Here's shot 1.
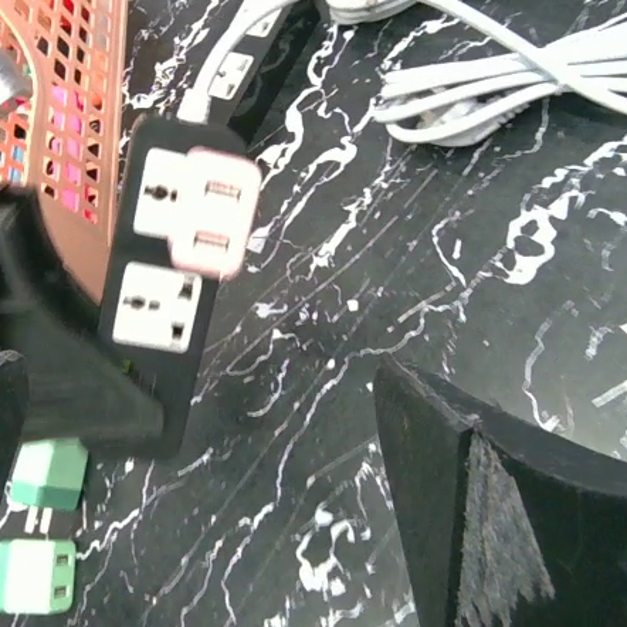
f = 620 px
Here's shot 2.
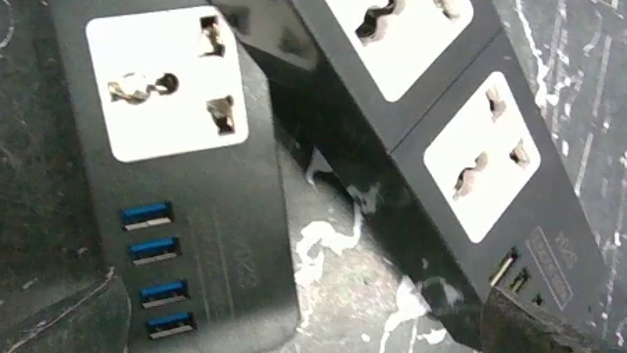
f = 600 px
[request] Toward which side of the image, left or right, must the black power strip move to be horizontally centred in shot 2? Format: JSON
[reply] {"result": "right"}
